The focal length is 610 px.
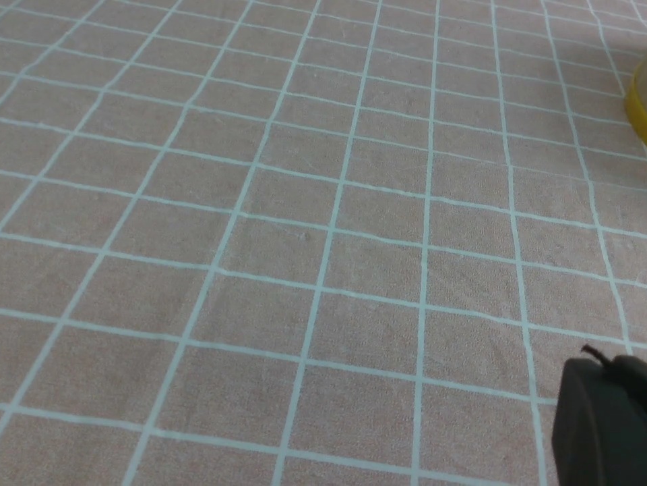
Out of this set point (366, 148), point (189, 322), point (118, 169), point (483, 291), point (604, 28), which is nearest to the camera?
point (189, 322)

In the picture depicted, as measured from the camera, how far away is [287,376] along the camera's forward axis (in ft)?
0.769

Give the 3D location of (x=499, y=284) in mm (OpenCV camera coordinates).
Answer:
(84, 20, 287)

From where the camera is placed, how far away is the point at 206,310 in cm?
25.4

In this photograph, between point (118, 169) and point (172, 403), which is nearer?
point (172, 403)

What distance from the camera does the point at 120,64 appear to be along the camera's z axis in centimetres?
38.8

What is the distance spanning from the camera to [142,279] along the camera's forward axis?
10.31 inches

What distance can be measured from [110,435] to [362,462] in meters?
0.086

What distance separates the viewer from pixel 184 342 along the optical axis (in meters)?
0.240

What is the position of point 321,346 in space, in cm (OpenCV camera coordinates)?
(-0.1, 4.2, 24.7)

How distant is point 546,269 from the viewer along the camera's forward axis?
0.978ft

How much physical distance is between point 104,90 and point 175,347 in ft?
0.634

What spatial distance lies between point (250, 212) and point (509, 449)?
16.0 cm

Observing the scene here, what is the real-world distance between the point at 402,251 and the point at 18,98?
22.6cm

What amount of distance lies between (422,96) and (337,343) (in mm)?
222

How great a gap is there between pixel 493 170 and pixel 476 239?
6.7 cm

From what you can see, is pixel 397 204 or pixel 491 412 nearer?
pixel 491 412

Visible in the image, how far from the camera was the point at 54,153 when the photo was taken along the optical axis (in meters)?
0.316

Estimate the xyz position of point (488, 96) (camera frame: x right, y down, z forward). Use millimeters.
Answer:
(116, -103, 424)

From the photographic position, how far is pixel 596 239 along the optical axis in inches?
12.64

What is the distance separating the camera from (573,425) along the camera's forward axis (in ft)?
0.332

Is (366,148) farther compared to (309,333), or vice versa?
(366,148)

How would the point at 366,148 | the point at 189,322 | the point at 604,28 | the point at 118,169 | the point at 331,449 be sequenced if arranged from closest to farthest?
the point at 331,449 → the point at 189,322 → the point at 118,169 → the point at 366,148 → the point at 604,28
